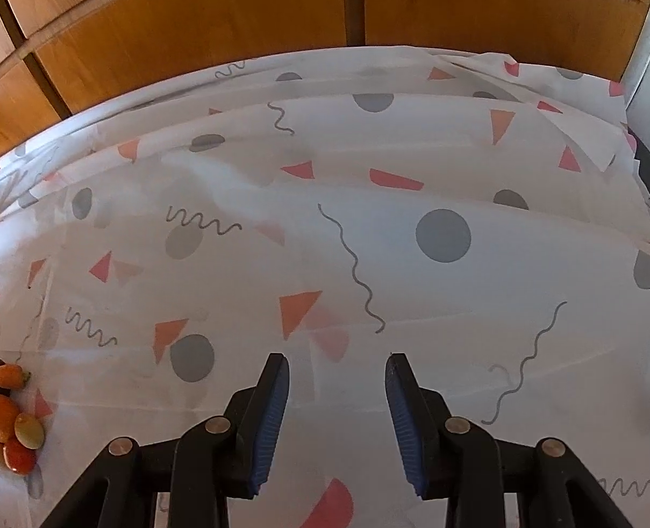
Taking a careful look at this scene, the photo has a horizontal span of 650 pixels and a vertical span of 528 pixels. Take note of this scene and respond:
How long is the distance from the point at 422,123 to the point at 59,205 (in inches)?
13.49

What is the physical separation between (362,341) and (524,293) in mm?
98

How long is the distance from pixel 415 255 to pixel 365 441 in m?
0.10

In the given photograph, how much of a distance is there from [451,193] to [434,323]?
97 millimetres

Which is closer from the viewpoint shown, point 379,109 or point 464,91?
point 379,109

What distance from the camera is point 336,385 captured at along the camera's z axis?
0.16 m

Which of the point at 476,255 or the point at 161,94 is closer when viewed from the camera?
the point at 476,255

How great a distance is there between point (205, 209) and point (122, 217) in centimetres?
8.2

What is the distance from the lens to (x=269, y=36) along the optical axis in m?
0.28

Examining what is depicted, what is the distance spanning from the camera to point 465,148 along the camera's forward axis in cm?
22.7

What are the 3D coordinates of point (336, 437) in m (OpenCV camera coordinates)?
(0.005, 0.088, 0.152)

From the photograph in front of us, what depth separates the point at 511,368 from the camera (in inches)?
6.08

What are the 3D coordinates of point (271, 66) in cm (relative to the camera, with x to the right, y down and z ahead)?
(-5.6, -20.1, 29.2)

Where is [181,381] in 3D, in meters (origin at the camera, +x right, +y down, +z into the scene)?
(-0.085, 0.068, 0.173)

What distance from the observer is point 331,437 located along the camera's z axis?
15.2 centimetres

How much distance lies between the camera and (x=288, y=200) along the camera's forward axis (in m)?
0.20

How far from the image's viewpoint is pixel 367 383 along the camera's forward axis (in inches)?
6.41

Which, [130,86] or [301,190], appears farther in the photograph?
[130,86]

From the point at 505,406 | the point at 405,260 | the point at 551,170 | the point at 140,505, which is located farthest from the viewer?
the point at 551,170

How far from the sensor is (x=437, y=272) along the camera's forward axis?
18.0 centimetres

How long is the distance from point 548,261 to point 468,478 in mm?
144

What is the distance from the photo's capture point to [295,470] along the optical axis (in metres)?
0.14

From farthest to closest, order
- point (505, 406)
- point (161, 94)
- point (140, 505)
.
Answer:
point (161, 94) → point (505, 406) → point (140, 505)
